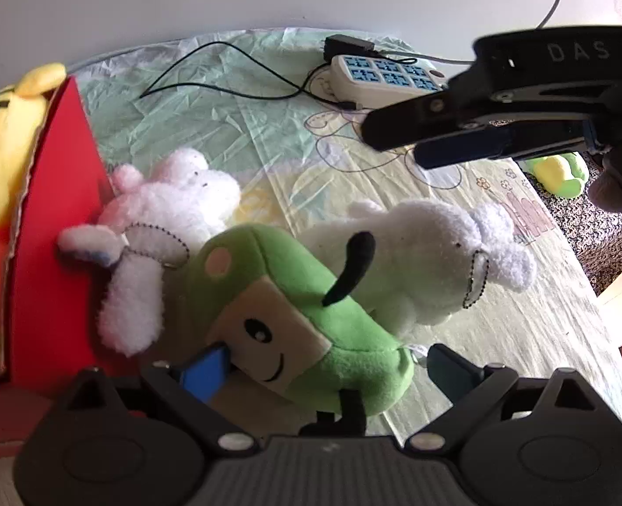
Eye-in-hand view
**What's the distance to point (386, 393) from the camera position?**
14.7 cm

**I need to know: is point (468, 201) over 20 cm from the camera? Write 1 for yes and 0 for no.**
1

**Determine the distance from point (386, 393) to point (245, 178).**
20.8 cm

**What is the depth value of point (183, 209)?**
17.4 cm

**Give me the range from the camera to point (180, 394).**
7.6 cm

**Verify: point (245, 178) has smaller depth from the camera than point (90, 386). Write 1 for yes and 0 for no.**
0

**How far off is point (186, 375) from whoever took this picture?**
9.6 cm

